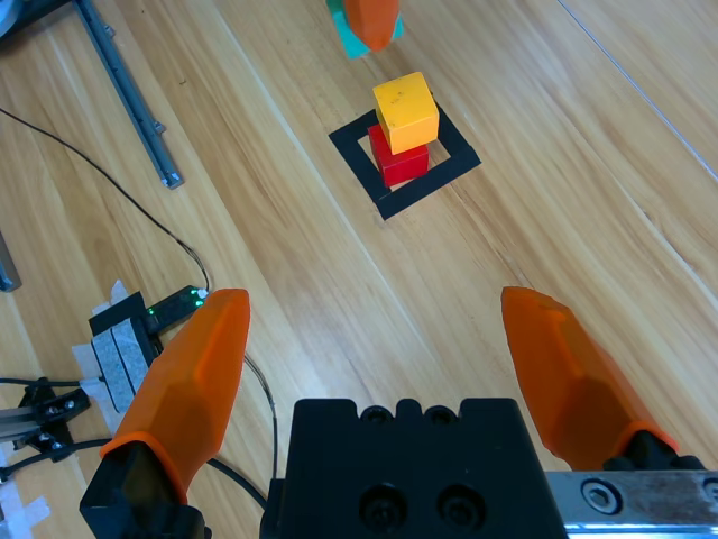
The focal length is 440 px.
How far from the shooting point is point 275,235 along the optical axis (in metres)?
0.41

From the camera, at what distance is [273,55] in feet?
1.45

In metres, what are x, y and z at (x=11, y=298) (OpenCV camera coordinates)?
(-0.338, 0.019, 0.423)

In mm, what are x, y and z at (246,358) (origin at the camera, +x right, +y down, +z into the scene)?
(-99, 70, 386)

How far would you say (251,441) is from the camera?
1.221ft

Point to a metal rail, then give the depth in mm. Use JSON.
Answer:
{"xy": [129, 94], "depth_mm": 437}

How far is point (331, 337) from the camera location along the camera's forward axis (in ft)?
1.25

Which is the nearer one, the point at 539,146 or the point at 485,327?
the point at 485,327

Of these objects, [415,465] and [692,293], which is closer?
[415,465]

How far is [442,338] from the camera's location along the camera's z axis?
0.37 m

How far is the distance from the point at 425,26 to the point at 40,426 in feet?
1.66

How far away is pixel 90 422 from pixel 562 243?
445mm

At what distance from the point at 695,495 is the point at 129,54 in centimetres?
56.2

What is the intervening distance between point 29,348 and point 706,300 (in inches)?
23.53

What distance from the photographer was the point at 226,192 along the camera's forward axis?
41.9 cm

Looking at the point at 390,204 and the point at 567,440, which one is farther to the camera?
the point at 390,204

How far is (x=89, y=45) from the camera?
18.49 inches

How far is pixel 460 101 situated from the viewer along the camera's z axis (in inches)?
16.13
